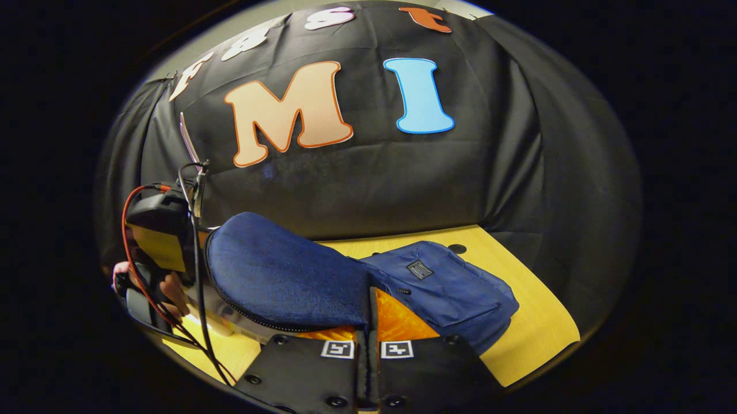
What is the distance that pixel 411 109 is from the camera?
1.456 feet

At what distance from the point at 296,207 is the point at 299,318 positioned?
53.3 centimetres

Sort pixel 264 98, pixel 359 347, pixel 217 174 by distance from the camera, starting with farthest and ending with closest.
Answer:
pixel 217 174
pixel 264 98
pixel 359 347

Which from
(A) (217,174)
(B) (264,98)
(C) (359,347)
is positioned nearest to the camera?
(C) (359,347)

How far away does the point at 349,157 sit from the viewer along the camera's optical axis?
0.501 m

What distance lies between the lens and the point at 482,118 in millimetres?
443

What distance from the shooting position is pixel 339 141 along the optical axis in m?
0.479

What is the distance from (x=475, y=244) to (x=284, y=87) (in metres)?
0.749

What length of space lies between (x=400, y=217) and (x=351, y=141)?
297 millimetres

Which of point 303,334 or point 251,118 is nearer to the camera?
point 303,334

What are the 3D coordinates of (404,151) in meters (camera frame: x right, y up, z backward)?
(0.099, 0.195, -0.493)

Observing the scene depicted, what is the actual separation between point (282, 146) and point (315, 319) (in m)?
0.536

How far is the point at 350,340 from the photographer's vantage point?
0.075 metres

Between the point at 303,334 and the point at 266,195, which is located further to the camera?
the point at 266,195

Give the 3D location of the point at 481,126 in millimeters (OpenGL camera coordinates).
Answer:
(358, 312, -453)

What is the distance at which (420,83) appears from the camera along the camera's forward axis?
411 mm

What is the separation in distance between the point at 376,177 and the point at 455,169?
247mm

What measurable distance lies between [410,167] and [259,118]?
19.22 inches

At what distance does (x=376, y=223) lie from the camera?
58.8 cm

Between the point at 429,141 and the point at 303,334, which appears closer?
the point at 303,334

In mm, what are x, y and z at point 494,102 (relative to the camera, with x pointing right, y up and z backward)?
(429, 431, -416)

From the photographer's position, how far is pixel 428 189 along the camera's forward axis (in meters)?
0.537

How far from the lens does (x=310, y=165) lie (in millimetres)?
506
